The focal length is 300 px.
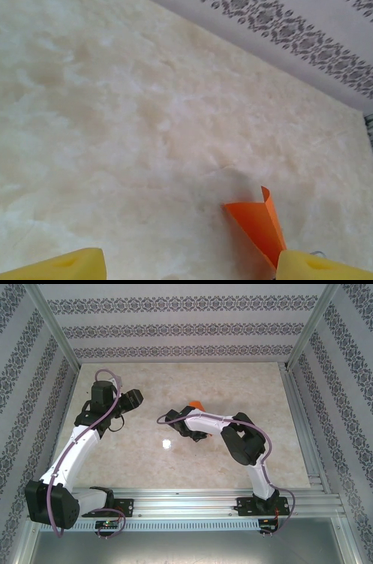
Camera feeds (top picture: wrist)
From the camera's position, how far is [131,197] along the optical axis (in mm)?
342

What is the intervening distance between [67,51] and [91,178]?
0.162m

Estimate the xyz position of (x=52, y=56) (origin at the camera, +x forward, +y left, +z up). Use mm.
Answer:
(354, 159, 98)

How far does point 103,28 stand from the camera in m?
0.412

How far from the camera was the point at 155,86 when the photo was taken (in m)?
0.425

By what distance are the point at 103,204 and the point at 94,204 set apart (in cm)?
1.0

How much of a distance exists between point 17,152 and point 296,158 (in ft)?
1.478

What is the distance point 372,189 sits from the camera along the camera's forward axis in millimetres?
668

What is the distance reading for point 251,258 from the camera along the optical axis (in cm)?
40.1

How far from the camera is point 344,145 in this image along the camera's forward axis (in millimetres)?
668

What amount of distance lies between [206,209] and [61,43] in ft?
0.918

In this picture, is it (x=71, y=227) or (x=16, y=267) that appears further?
(x=71, y=227)

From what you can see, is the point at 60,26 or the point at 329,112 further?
the point at 329,112

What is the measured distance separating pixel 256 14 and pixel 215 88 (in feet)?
0.530

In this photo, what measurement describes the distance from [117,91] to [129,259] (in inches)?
8.15

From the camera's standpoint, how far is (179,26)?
503 mm

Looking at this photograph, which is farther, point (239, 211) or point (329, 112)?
point (329, 112)

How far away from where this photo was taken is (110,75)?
1.276 feet

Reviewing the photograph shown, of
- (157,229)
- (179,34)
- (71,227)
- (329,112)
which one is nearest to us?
(71,227)

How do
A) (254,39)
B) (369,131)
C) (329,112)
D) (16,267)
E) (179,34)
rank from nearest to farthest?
(16,267) < (179,34) < (254,39) < (329,112) < (369,131)

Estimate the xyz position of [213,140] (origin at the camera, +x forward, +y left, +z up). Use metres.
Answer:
(0.447, -0.041, -0.001)

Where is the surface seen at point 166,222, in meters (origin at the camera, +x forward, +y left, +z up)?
(0.353, 0.025, -0.099)

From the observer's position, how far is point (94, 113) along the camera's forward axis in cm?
35.7
